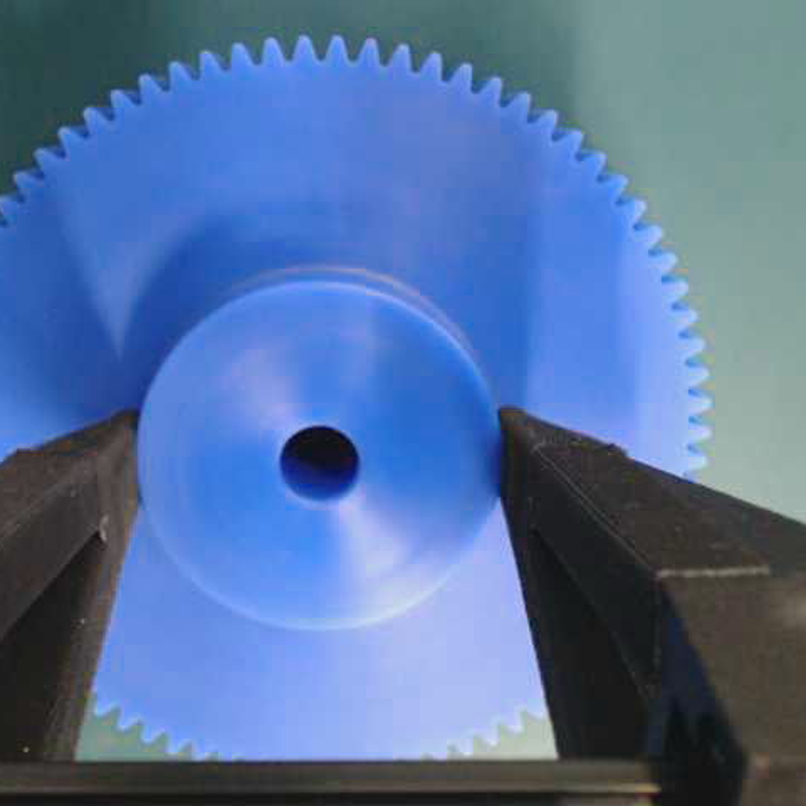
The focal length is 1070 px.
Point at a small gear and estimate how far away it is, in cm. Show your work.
Location: (334, 237)
Opposite edges: (108, 712), (501, 94)
Apparent span = sqrt((501 - 108)^2 + (712 - 94)^2) = 732 px
True span: about 12.1 cm
Depth = focal length * true span / apparent span = 1070 * 12.1 / 732 = 17.7 cm
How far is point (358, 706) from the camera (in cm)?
18.4
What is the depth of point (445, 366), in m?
0.154
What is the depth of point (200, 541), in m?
0.161
